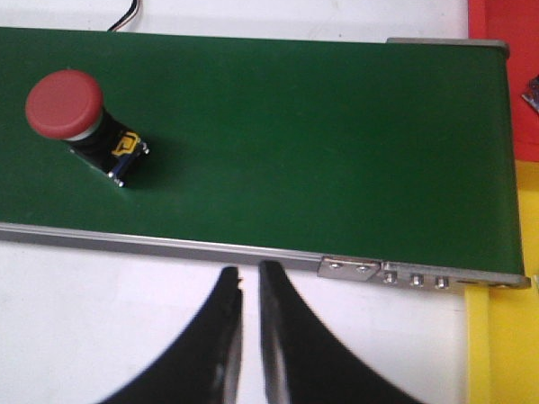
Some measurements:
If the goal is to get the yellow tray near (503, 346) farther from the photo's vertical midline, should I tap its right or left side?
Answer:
Left.
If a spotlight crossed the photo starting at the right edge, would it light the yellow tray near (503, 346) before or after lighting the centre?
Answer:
Before.
